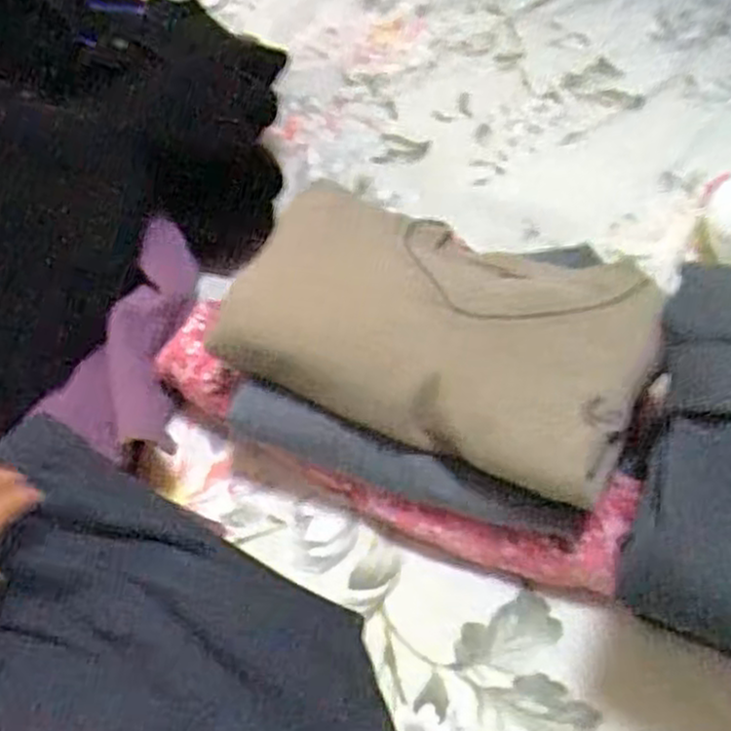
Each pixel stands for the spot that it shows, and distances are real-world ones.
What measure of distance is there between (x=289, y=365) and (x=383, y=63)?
598mm

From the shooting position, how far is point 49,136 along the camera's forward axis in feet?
2.913

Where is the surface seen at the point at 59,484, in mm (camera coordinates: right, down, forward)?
(-253, 99, 645)

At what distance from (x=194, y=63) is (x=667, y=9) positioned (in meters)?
0.696

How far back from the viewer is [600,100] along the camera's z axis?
1011mm

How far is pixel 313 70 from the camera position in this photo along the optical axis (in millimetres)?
1076

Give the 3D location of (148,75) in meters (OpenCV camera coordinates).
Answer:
(-0.252, -0.338, 0.906)

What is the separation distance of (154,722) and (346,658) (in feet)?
0.475

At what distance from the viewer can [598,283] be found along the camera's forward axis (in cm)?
65.8

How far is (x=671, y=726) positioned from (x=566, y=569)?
0.411ft

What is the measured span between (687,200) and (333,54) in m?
0.530

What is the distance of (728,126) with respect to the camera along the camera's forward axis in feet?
3.208

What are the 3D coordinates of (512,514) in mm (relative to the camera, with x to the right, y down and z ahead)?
(110, 111, 581)

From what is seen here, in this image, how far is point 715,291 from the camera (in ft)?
1.703

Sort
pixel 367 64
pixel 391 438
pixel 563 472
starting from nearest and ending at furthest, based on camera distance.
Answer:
pixel 563 472 → pixel 391 438 → pixel 367 64

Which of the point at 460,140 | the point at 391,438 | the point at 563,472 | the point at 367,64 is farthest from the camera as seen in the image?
the point at 367,64

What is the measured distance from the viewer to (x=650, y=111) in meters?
1.009

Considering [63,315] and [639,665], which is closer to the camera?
[639,665]

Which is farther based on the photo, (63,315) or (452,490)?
(63,315)

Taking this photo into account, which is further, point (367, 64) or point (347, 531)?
point (367, 64)

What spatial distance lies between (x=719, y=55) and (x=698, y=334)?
2.460ft

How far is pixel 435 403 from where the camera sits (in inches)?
23.00

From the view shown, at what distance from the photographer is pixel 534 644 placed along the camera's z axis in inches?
23.28
